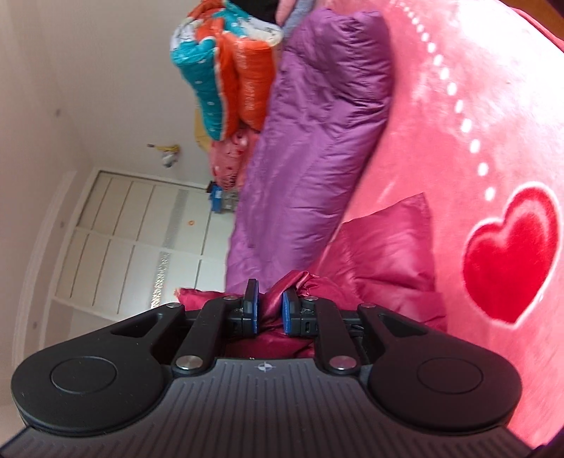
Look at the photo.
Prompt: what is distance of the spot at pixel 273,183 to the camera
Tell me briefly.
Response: About 30.4 centimetres from the camera.

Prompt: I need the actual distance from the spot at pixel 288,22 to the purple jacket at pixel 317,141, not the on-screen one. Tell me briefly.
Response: About 90.7 centimetres, straight-line.

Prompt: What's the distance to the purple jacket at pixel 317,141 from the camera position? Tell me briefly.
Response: It's 24.2 centimetres away.

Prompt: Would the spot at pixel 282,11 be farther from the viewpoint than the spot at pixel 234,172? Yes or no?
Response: no

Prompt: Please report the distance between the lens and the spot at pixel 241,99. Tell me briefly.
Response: The depth is 111.3 centimetres.

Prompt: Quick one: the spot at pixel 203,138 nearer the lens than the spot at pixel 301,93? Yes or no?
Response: no

